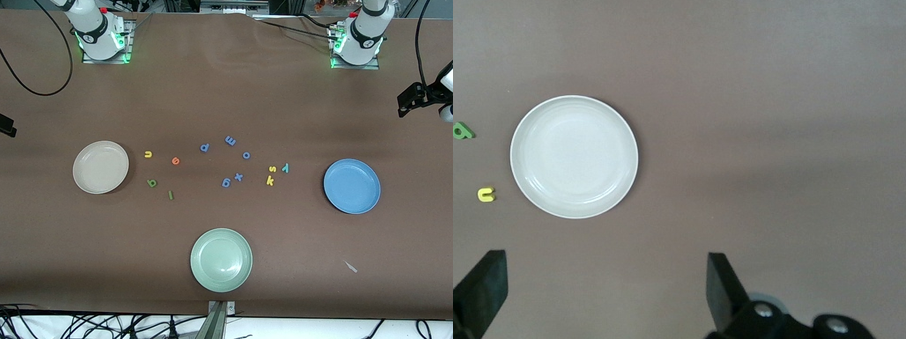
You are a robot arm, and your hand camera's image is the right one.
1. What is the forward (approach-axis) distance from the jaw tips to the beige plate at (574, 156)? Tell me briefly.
The beige plate at (574, 156): 38.8 centimeters.
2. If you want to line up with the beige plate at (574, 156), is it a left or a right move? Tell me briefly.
Looks like left.
